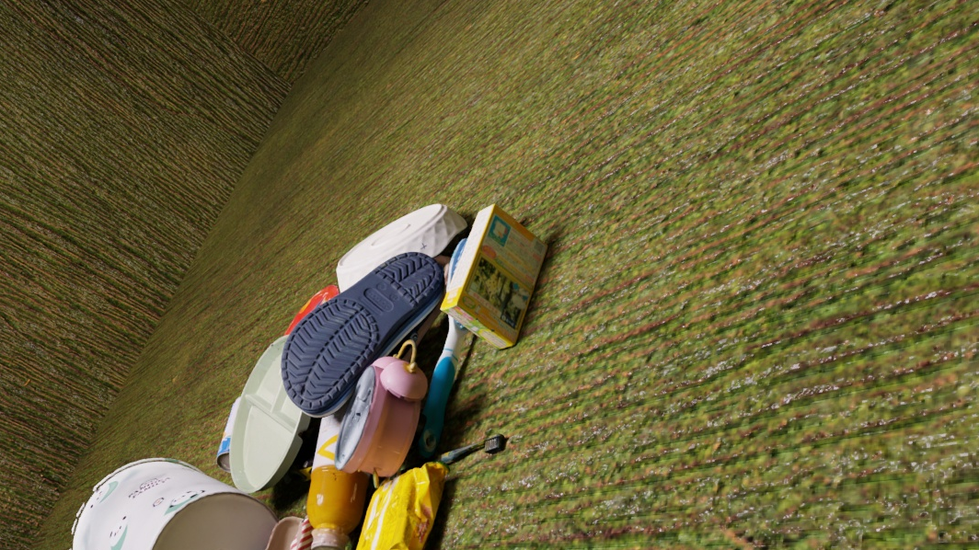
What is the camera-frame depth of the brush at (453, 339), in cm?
97.5
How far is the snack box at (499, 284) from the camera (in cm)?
92.9
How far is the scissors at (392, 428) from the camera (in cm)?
96.2
